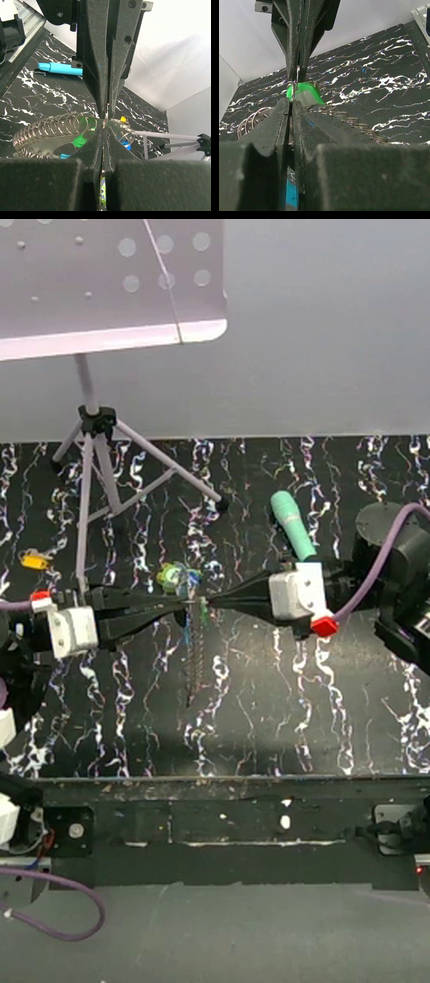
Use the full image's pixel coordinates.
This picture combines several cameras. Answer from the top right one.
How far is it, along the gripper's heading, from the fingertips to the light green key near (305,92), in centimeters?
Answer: 0.9 cm along the approach axis.
